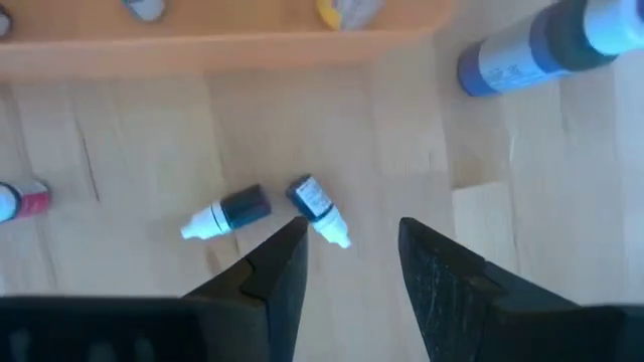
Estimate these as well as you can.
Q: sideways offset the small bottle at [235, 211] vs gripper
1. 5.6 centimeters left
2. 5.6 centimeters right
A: 1
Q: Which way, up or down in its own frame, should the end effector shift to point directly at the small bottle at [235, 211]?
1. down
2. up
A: 1
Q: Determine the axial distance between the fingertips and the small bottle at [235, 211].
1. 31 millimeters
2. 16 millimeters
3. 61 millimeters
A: 3
